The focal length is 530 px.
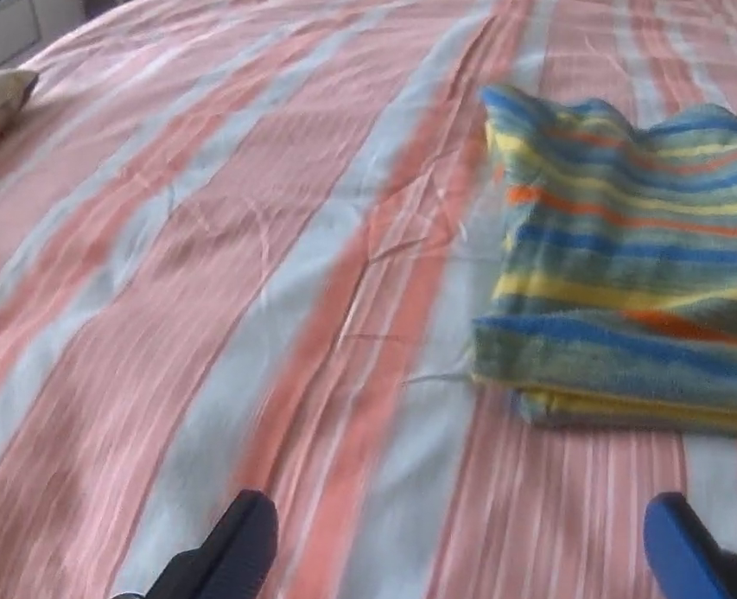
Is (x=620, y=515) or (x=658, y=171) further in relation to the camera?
(x=658, y=171)

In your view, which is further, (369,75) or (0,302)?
(369,75)

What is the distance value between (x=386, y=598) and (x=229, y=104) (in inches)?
14.42

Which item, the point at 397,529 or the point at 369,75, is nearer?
the point at 397,529

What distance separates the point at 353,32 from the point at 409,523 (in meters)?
0.49

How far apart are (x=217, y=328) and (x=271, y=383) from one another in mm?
42

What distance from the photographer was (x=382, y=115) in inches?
14.04

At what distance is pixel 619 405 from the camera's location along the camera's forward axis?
0.569 ft

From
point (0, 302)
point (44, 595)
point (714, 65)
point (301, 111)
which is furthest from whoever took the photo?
point (714, 65)

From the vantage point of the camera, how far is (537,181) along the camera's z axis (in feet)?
0.79

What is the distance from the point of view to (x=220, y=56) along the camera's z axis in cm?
48.5

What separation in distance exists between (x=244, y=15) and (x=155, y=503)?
623 millimetres

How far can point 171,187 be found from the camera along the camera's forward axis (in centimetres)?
31.2

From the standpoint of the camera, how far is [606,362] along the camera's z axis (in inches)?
6.91

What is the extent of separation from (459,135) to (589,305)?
17.6 cm

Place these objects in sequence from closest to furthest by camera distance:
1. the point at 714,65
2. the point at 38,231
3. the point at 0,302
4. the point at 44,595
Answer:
1. the point at 44,595
2. the point at 0,302
3. the point at 38,231
4. the point at 714,65

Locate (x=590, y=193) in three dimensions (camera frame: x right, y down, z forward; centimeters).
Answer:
(10.8, -5.5, 24.6)

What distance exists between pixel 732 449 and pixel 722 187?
0.17 m

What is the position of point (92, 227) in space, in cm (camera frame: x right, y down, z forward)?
(-16.9, -4.6, 29.2)

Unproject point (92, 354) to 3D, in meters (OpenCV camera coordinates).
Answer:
(-0.128, 0.022, 0.222)

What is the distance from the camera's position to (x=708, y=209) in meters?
0.24

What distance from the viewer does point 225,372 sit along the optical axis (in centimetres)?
20.8

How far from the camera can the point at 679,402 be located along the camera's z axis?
0.557 feet
